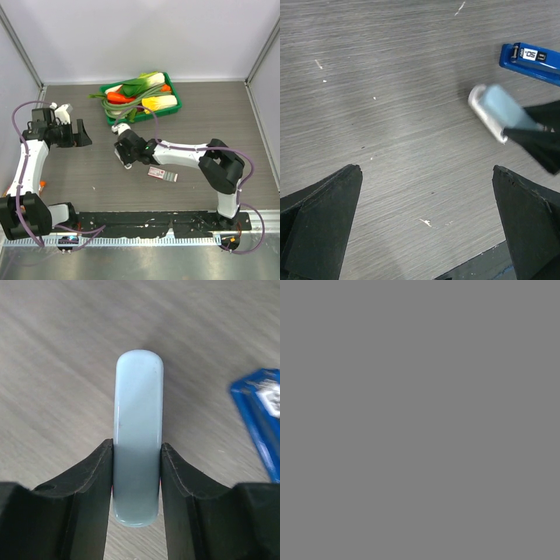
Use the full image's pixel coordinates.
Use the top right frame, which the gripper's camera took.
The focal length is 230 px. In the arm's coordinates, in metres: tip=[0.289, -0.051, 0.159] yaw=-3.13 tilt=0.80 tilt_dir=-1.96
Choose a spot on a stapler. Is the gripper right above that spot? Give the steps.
Stapler: at (544, 61)
Where the gripper would land: (382, 139)
Gap right in the image ≈ 0.212 m
Gap up in the image ≈ 0.101 m
Image right, in the arm's axes = (cos(yaw), sin(yaw)) = (cos(-3.13), sin(-3.13)) = (-1.000, -0.012)
Image up, in the arm's axes = (-sin(yaw), cos(yaw)) = (0.012, -1.000)
Move = gap right × image right + gap up × image up = 0.212 × (-1.000, -0.012) + 0.101 × (0.012, -1.000) = (-0.211, -0.104) m
Goal = tip + move = (0.289, -0.051) + (-0.211, -0.104) = (0.078, -0.155) m
Distance to move = √((-0.211)² + (-0.104)²) = 0.235 m
Lined up (within 0.02 m)? 0.235 ≥ 0.02, so no
